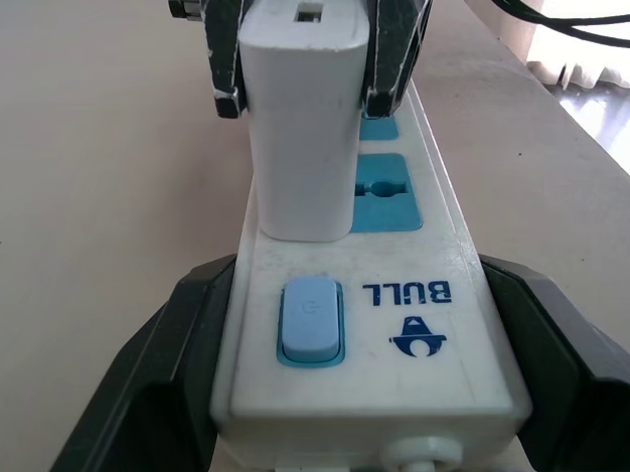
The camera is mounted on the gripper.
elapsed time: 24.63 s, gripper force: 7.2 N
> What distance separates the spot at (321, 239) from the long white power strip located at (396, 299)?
2.3 cm
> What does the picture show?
A white power strip with blue sockets lies on a table, with a white plug-in adapter held between dark gripper fingers above it.
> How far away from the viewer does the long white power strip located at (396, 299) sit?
8.3 cm
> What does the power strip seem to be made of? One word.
Plastic
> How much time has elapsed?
24.63 s
